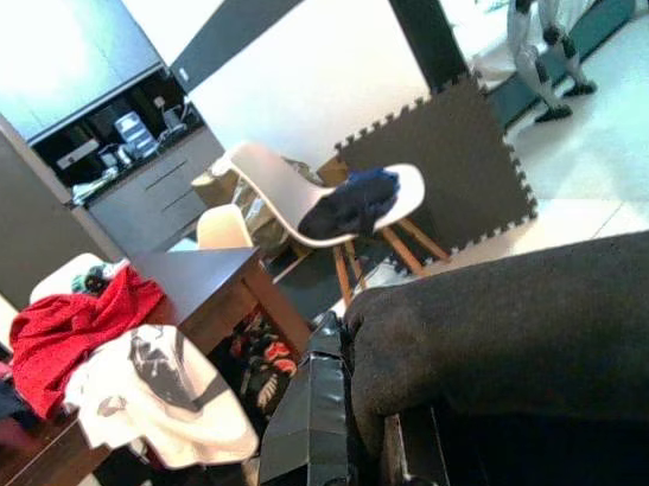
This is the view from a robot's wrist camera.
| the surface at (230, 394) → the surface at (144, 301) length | 0.245 m |
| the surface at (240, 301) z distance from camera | 0.778 m |
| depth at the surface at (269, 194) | 1.328 m |
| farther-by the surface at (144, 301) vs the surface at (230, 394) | 0.119 m |
